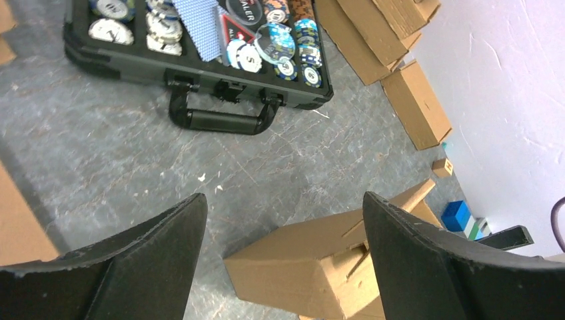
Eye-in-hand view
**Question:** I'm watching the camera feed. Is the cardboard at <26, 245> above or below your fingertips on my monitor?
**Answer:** Below.

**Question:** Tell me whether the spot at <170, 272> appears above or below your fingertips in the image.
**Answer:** Below.

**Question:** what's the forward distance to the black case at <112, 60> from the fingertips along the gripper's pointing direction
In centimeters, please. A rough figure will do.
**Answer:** 17 centimeters.

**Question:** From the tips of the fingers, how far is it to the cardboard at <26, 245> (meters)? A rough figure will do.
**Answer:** 0.23 meters.

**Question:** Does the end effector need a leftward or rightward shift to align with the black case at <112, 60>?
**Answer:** Left.

